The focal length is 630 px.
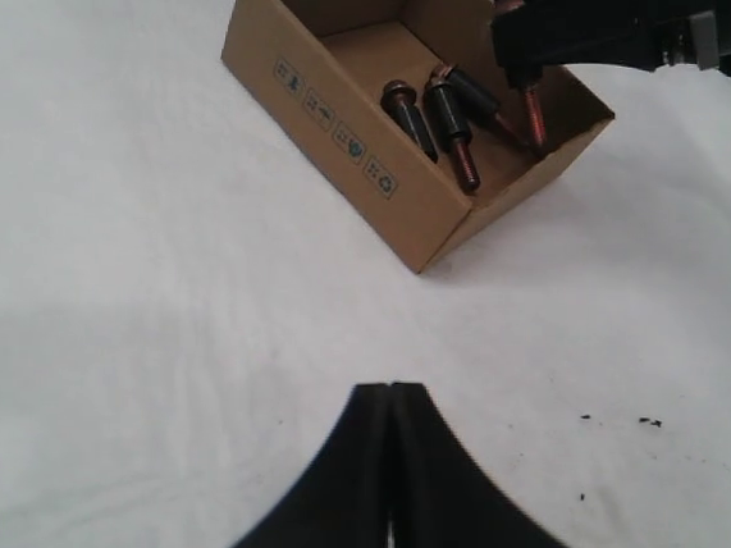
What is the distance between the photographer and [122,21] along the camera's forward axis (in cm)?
30.9

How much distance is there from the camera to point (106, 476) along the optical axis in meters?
0.20

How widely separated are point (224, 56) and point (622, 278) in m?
0.24

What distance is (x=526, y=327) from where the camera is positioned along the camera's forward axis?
300 millimetres

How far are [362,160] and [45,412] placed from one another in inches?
6.19

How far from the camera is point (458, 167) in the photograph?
0.34 m

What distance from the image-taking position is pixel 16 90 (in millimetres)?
263

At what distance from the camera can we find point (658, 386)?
31.3cm

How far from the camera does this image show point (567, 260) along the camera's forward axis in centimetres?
34.0

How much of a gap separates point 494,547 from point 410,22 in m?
0.38

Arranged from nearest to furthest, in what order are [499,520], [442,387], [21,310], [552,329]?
[499,520], [21,310], [442,387], [552,329]

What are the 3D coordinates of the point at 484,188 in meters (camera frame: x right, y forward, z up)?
(0.066, 0.346, 0.047)

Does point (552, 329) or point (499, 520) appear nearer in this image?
point (499, 520)

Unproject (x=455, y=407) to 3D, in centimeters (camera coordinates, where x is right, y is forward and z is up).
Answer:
(3.7, 25.9, -5.5)

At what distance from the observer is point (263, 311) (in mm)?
249

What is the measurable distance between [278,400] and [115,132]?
135 millimetres

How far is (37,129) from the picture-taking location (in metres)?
0.26

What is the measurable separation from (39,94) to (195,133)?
0.06 m

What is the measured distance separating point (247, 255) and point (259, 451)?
0.08 metres

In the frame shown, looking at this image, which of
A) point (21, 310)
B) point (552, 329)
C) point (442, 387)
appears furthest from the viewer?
point (552, 329)

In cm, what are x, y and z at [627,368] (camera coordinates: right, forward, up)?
(12.9, 31.2, -4.6)

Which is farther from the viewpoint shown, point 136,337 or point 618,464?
point 618,464

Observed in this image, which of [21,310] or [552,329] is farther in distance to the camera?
[552,329]
